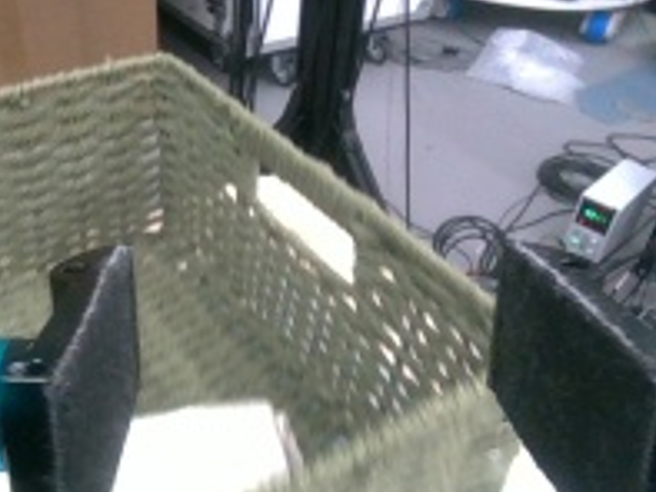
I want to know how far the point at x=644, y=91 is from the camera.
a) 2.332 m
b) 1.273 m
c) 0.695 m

a

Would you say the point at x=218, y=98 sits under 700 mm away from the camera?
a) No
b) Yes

b

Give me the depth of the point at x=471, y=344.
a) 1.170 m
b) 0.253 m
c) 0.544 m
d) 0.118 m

b

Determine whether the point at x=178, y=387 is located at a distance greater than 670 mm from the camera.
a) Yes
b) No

b

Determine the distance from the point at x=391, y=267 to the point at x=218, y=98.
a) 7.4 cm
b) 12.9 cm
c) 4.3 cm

b

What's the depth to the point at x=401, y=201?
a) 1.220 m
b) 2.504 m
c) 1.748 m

c

